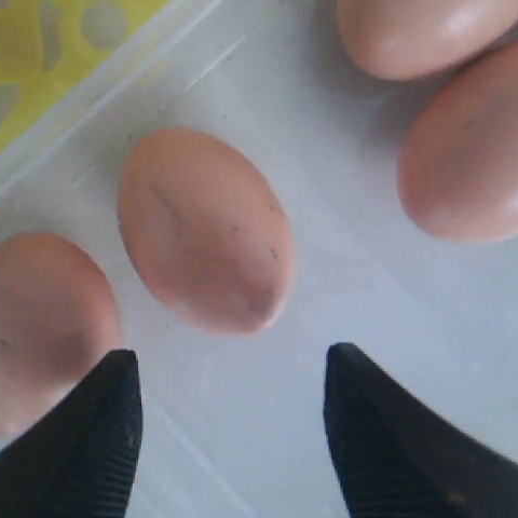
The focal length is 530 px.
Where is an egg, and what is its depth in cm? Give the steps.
Location: (203, 243)
Endpoints: (150, 135), (260, 329)
Apparent size = √((260 - 150)² + (329 - 135)²) = 223 px
Actual size ≈ 5.9 cm
Depth = focal length · actual size / apparent size = 530 · 5.9 / 223 = 14.0 cm
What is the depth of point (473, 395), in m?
0.180
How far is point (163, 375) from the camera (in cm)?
17.6
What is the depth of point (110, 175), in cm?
16.5
